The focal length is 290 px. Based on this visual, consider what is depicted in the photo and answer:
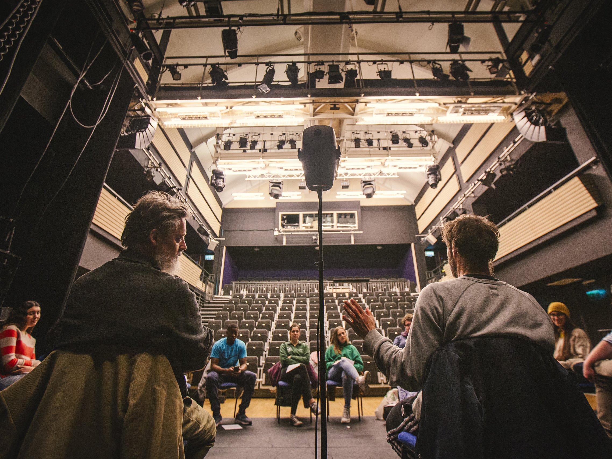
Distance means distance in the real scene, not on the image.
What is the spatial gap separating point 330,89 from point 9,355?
5678 mm

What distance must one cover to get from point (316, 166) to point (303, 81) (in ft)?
25.4

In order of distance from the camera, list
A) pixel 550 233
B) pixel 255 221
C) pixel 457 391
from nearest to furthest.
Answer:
pixel 457 391, pixel 550 233, pixel 255 221

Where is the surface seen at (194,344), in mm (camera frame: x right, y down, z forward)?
(-359, 374, 969)

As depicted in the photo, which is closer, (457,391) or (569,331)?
(457,391)

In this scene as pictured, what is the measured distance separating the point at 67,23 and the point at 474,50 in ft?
25.4

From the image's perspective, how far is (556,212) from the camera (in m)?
5.09

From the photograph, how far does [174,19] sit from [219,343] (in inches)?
205

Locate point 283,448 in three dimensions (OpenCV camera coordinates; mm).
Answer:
(-168, 1710, 2302)

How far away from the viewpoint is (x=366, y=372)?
10.6 ft

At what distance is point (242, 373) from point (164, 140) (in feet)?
20.5

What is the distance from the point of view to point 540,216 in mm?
5473

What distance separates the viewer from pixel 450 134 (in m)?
8.98

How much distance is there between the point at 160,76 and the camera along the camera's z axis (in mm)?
5915

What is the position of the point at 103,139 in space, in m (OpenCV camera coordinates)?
(-2.75, -1.23, 4.14)

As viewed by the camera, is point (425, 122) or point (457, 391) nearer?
point (457, 391)

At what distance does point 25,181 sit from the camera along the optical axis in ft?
11.5

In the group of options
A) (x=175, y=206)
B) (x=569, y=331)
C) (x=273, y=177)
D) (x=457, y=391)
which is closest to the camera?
(x=457, y=391)

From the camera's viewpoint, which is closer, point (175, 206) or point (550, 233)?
point (175, 206)

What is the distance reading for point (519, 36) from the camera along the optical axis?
574 centimetres

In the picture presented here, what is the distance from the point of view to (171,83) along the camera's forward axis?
6368 mm

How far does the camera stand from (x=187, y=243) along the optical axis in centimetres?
1063

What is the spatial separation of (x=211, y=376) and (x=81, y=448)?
282cm
